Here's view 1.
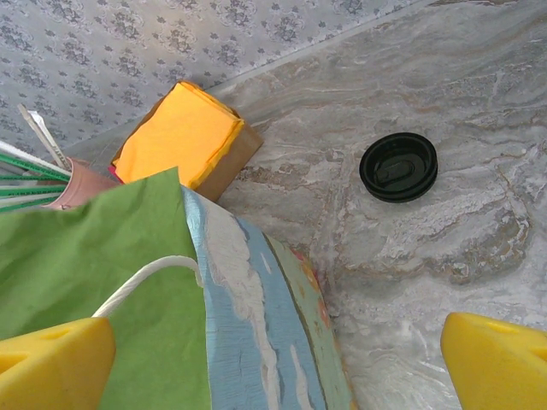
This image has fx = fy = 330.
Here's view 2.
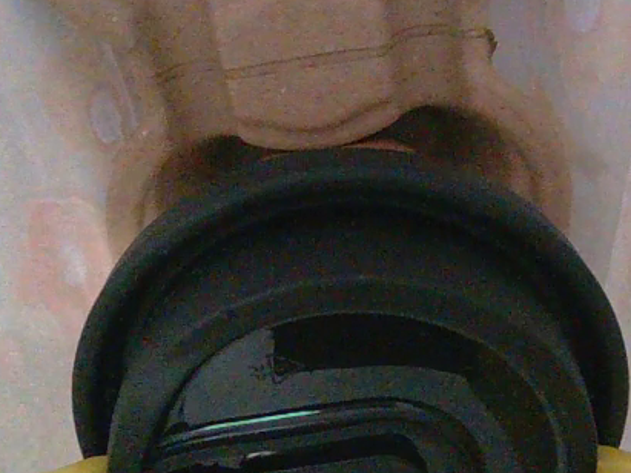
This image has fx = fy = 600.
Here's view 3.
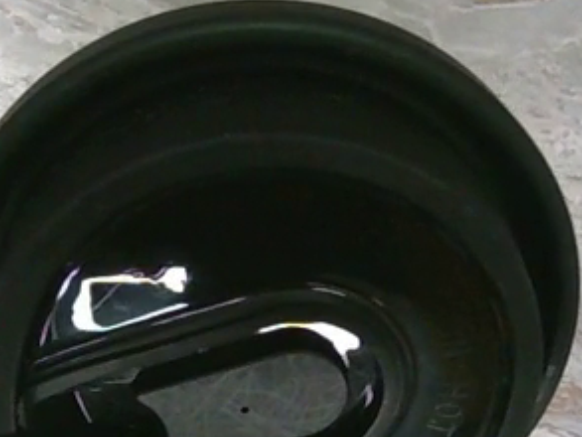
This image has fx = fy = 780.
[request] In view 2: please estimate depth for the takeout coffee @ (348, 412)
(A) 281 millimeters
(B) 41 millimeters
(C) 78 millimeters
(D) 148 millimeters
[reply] C
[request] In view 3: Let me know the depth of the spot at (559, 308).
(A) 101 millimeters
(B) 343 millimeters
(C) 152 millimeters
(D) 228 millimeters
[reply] A
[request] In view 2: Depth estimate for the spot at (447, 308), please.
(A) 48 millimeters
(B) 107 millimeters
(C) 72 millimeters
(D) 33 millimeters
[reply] C
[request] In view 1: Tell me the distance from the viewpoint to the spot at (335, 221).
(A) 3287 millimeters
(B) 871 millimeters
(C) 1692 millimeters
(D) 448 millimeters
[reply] D
